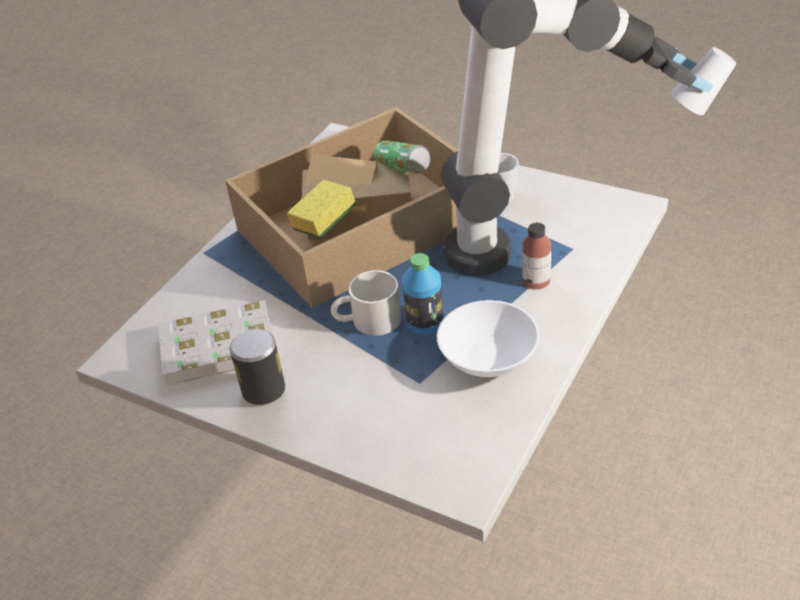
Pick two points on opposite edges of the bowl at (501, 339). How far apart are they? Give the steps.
Real size ~ 16.7 cm
Edges: (437, 339), (538, 339)
Apparent size = 538 - 437 = 101 px
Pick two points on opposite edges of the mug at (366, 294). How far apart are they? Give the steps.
Real size ~ 10.9 cm
Edges: (366, 272), (366, 333)
Apparent size = 333 - 272 = 61 px
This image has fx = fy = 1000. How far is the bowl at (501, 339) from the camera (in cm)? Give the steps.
Distance from the camera = focal length * real size / apparent size = 1000 * 16.7 / 101 = 165.3 cm
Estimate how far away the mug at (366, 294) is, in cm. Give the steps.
Distance from the camera = focal length * real size / apparent size = 1000 * 10.9 / 61 = 178.7 cm
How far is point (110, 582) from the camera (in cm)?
245.4
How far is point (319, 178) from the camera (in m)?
1.937
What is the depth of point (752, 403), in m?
2.706
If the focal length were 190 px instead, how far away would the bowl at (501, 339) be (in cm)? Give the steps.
Distance from the camera = focal length * real size / apparent size = 190 * 16.7 / 101 = 31.4 cm
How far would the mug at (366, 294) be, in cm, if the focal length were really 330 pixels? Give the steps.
Distance from the camera = focal length * real size / apparent size = 330 * 10.9 / 61 = 59.0 cm
